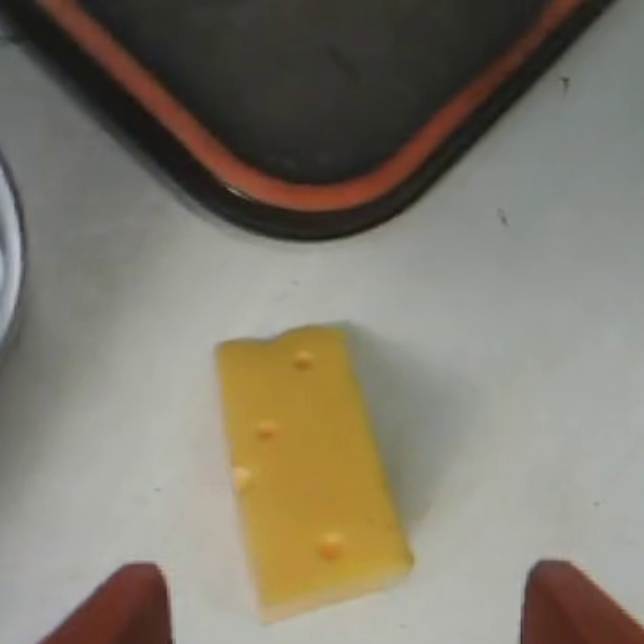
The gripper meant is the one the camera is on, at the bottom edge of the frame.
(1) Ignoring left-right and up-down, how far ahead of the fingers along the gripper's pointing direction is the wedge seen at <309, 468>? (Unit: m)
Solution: 0.073
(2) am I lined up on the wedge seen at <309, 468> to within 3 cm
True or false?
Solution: true
